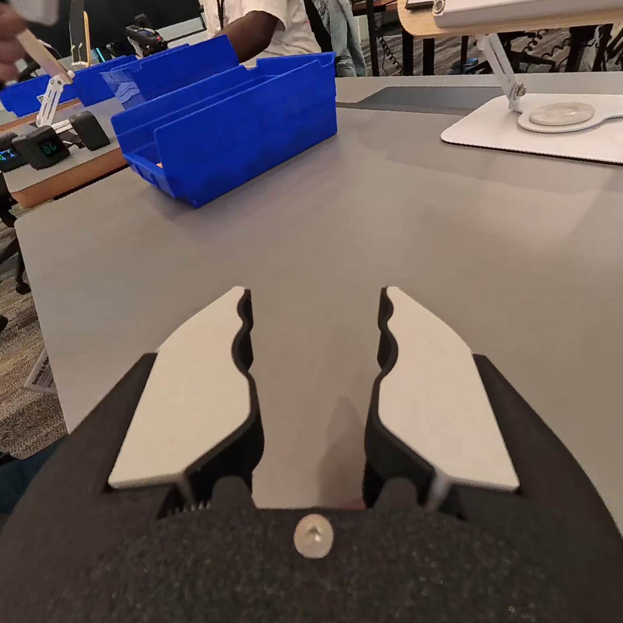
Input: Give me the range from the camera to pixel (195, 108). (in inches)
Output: 21.7 inches.
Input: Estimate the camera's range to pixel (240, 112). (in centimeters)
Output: 40.6 centimeters.
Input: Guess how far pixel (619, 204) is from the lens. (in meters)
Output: 0.258 meters.
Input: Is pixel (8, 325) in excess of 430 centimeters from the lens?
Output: No.
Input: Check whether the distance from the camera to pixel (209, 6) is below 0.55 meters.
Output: No.
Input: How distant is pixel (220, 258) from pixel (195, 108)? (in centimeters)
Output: 37.1 centimeters.
